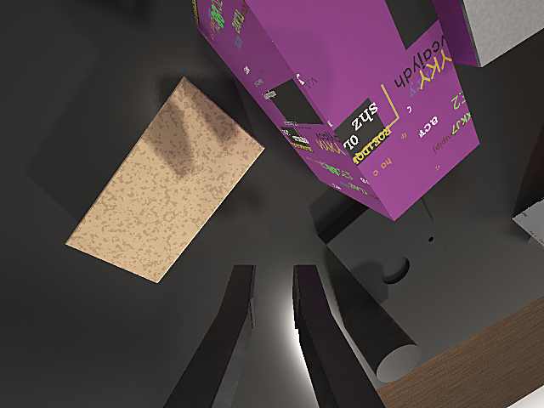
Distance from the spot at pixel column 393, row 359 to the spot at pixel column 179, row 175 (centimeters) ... 21.9
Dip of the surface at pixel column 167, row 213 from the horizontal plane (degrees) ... 0
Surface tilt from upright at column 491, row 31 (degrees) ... 65
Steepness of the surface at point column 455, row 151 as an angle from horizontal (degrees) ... 0
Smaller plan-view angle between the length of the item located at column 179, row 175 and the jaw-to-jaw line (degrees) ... 49
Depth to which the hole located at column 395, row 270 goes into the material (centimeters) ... 0.4
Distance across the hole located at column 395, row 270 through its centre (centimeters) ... 3.0
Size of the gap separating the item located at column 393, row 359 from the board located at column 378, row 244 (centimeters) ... 0.7
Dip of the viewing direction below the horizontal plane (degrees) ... 65
